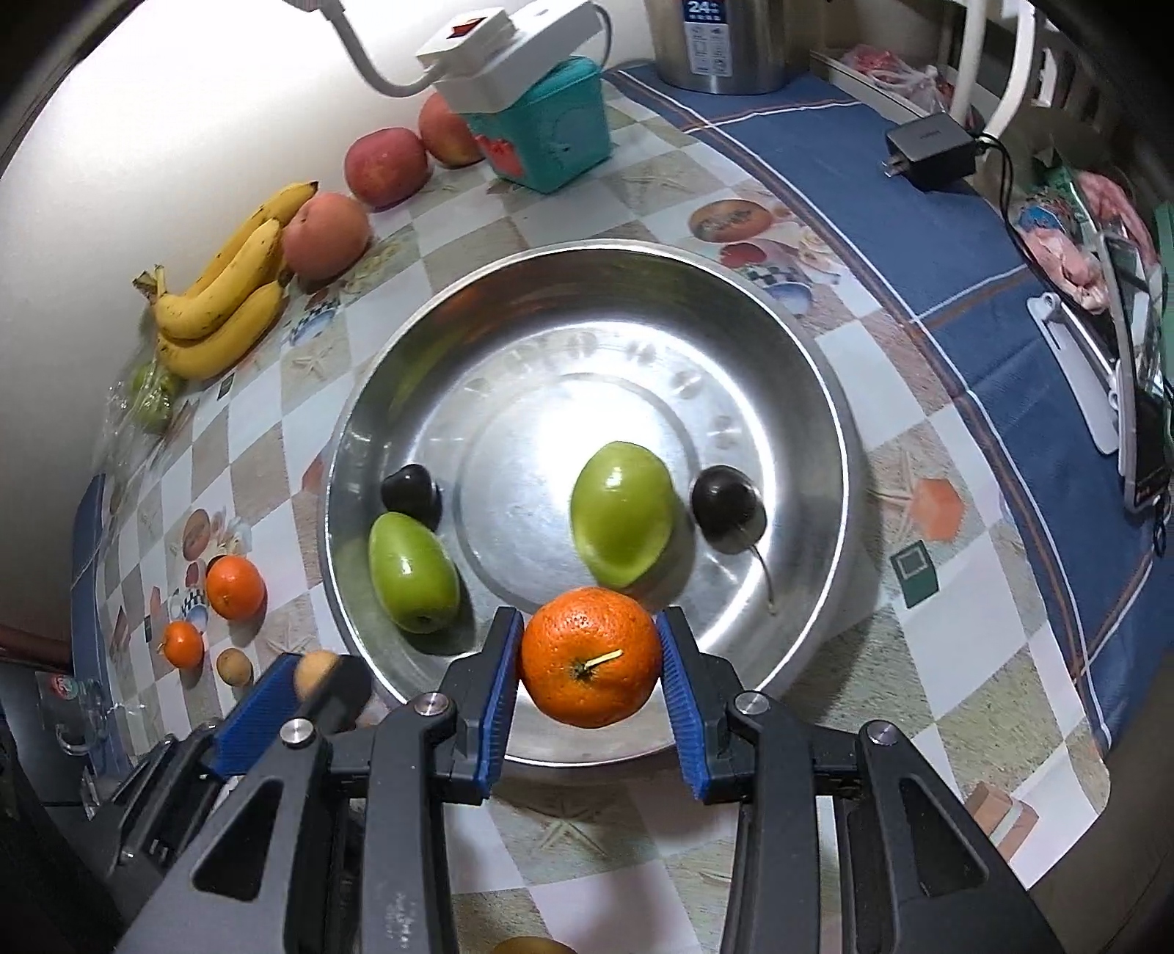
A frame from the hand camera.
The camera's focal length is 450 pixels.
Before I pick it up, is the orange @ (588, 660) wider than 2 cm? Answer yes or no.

yes

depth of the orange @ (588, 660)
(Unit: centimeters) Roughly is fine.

Depth: 10 cm.

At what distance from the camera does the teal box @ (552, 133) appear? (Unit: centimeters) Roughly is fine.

Close to 21 cm.

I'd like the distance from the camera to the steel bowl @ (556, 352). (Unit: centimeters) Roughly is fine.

Maybe 22 cm.

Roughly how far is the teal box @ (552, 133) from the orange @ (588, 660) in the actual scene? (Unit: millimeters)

~290 mm

